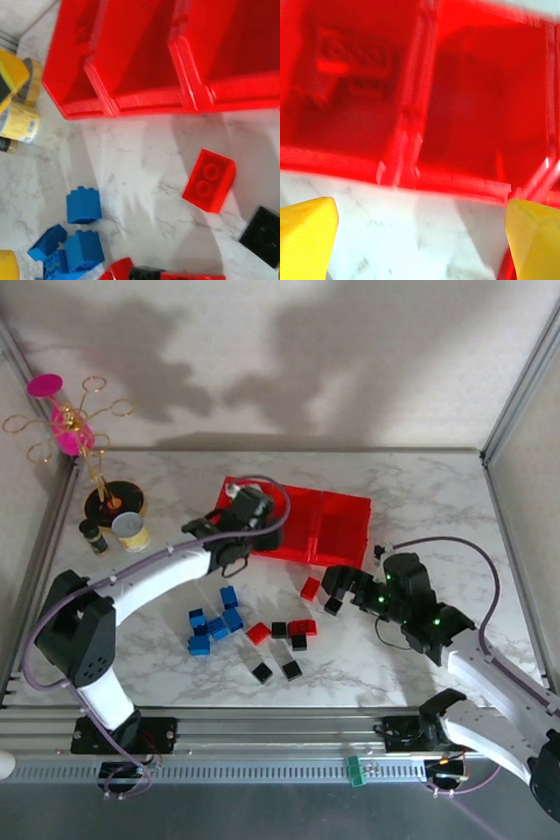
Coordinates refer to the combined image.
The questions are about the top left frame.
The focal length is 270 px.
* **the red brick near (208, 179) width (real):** 3.6 centimeters
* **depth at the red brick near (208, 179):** 22.7 centimeters
